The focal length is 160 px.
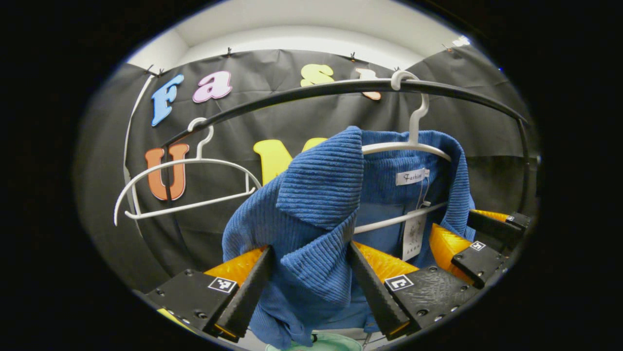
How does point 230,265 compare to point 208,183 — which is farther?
point 208,183

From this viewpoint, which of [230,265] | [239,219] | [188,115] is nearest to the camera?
[230,265]

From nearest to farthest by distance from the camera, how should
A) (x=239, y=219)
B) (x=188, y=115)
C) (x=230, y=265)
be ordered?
(x=230, y=265)
(x=239, y=219)
(x=188, y=115)

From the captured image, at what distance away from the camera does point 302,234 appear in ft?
0.38

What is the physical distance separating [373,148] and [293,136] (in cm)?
56.0

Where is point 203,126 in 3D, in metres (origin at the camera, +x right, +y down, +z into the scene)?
(-0.185, -0.104, 0.211)

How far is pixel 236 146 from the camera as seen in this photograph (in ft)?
1.91

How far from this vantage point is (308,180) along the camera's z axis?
103 millimetres

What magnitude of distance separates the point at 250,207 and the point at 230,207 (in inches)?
21.99

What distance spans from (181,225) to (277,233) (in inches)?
29.36

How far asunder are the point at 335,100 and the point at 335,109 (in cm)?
5.8

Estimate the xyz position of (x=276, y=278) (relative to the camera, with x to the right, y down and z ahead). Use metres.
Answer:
(-0.033, 0.110, 0.121)

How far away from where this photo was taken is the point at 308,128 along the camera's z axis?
644mm

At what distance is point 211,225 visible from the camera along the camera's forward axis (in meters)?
0.57

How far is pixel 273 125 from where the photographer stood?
23.95 inches

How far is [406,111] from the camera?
73.5cm

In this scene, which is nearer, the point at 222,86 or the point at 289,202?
the point at 289,202

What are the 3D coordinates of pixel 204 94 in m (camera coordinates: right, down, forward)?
(-0.502, -0.458, 0.506)

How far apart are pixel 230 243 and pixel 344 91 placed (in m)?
0.20

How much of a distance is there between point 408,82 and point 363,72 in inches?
32.88

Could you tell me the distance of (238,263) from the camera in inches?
3.57

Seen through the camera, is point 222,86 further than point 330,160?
Yes

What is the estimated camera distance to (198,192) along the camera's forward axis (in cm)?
54.7
